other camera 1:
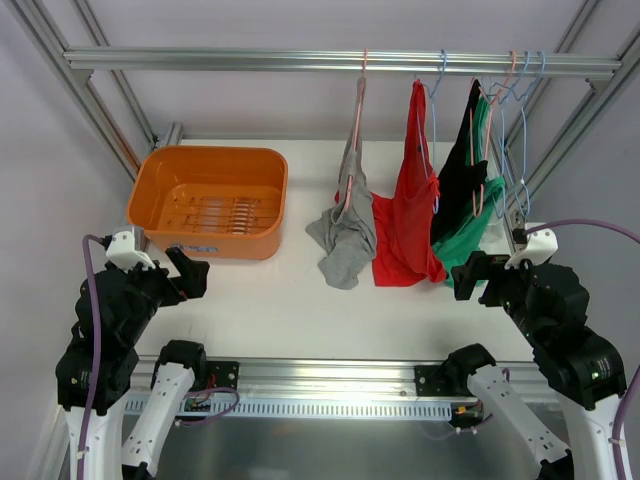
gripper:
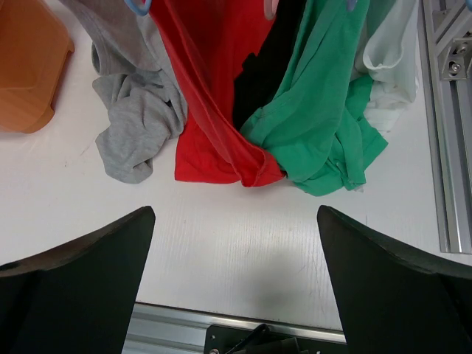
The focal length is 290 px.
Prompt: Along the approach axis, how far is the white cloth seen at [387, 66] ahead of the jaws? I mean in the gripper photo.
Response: 8.6 inches along the approach axis.

